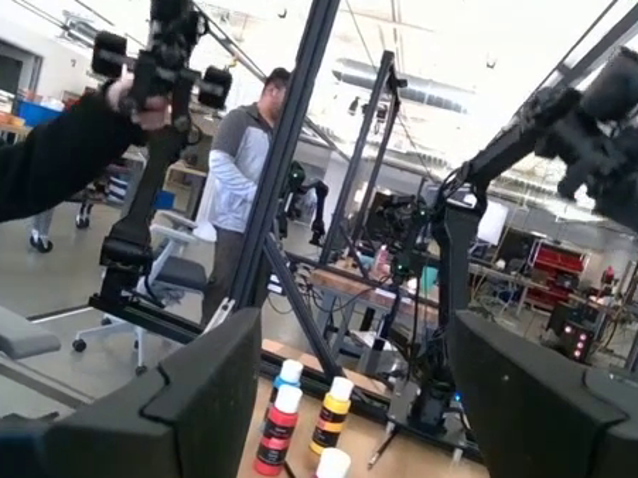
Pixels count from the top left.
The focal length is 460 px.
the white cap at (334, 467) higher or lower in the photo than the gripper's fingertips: lower
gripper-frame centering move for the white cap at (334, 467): right: 4 millimetres; down: 265 millimetres
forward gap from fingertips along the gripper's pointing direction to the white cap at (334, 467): 216 millimetres
